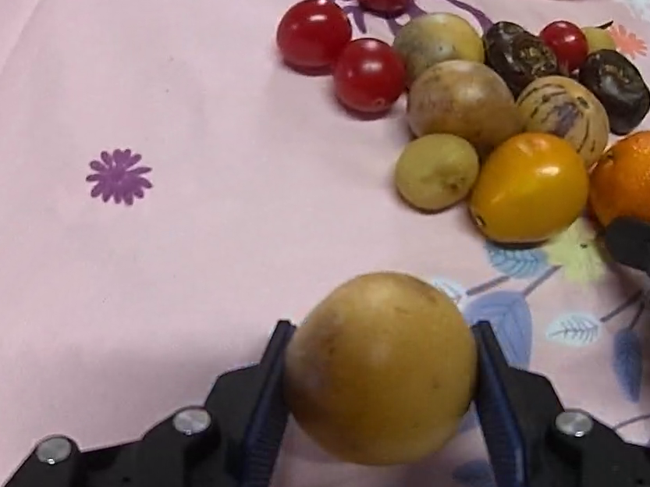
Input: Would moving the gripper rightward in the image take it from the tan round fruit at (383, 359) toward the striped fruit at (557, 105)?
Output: yes
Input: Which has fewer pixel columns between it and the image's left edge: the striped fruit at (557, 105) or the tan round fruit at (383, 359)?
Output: the tan round fruit
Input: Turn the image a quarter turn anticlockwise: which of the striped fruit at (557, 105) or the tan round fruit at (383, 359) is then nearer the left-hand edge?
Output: the striped fruit
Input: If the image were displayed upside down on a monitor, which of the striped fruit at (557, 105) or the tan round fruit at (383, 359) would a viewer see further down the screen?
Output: the striped fruit
